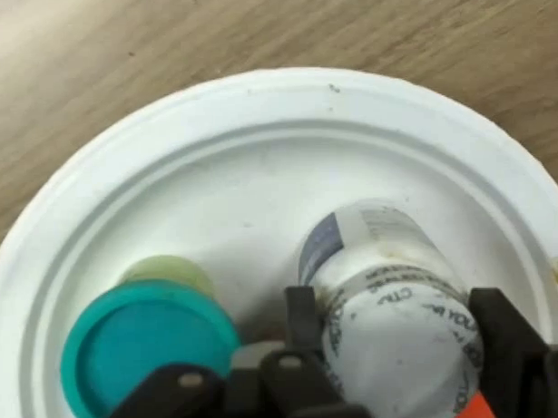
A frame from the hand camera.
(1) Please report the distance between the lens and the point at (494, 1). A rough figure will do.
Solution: around 228 millimeters
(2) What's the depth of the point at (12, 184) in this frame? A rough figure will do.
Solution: around 224 millimeters
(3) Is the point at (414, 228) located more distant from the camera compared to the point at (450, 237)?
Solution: no
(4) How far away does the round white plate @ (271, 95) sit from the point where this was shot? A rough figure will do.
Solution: around 204 millimeters
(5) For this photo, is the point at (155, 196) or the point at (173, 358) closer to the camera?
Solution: the point at (173, 358)
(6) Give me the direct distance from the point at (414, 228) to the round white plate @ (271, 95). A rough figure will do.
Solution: around 59 millimeters
